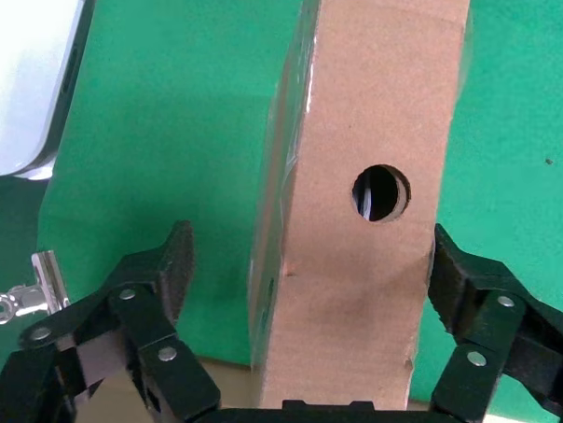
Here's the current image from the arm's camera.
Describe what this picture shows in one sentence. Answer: A black two-fingered gripper is positioned around a brown cardboard box with a round hole in it, above a green surface with a pale, rounded-corner object at the upper left.
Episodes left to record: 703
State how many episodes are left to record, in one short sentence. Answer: There are 703 episodes left to record.
Of the spot at <362, 269> and the point at <142, 184>, is the latter farther from the camera? Reply YES or NO. Answer: YES
Where along the depth axis is the point at <215, 335>, counting from the camera in meters? Just the number. Answer: 0.373
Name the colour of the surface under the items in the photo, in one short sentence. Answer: The surface is mostly green.
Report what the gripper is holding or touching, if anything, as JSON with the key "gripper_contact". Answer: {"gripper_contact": "cardboard box"}
